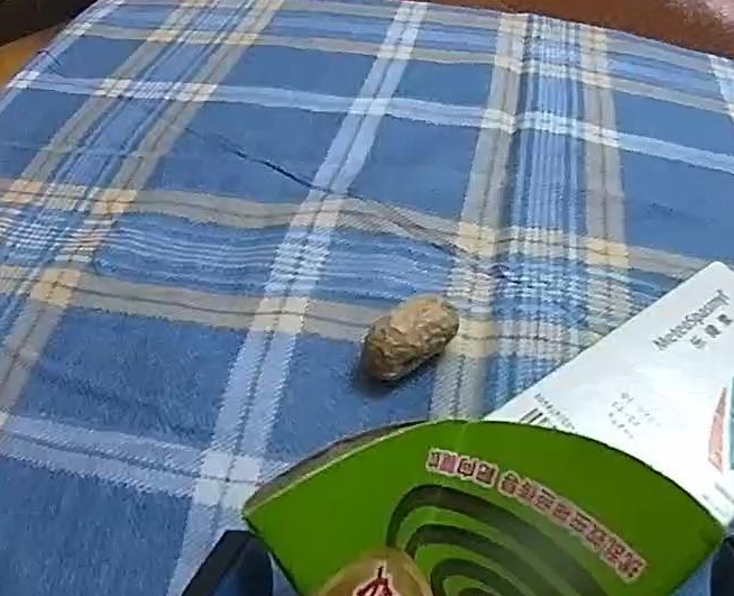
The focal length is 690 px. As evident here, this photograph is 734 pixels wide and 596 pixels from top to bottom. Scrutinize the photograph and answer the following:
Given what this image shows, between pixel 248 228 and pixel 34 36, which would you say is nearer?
pixel 248 228

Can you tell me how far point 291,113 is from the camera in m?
0.245

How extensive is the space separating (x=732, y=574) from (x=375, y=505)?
61 mm

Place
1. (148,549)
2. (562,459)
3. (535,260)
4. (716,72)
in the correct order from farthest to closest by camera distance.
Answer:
(716,72), (535,260), (148,549), (562,459)

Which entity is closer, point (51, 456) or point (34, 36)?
point (51, 456)

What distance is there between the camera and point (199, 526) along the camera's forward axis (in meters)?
0.137

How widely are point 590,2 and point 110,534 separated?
3.051 ft

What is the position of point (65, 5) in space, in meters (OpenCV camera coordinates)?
(-0.840, -0.788, 1.623)

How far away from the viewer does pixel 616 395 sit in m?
0.137

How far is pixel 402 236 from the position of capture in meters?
0.199

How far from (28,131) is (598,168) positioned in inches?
8.40

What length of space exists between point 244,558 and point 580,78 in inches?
9.52

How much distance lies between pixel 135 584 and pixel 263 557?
3.5 centimetres

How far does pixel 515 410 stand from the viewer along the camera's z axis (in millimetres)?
134

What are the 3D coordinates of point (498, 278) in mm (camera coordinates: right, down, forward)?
(36, -5, 188)

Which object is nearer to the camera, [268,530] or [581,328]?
[268,530]

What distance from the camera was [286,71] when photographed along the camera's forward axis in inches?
10.51

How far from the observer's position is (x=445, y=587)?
10.7cm

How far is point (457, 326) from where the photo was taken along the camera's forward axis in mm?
166

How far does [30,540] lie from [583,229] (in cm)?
17.4

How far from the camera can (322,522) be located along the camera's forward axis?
11.2 cm

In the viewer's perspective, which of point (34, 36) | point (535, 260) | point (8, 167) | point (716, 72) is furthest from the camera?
point (34, 36)

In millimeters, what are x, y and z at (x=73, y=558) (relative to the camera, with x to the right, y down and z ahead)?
(-65, 53, 131)
